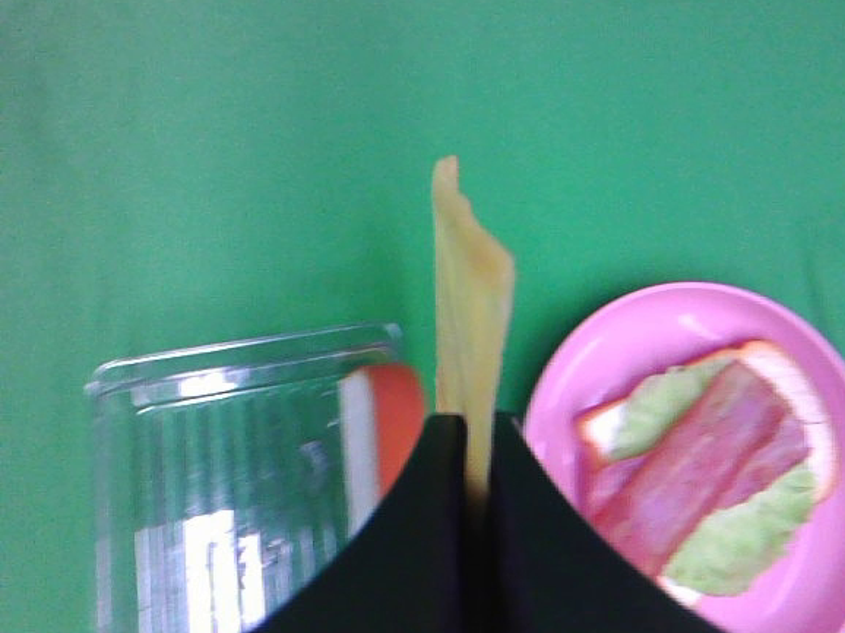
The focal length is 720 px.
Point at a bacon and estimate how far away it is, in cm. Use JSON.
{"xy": [690, 468], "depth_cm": 37.2}
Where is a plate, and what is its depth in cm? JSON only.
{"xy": [804, 605], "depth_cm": 39.2}
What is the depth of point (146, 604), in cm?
33.7
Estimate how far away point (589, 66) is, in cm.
45.9
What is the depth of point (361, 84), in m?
0.42
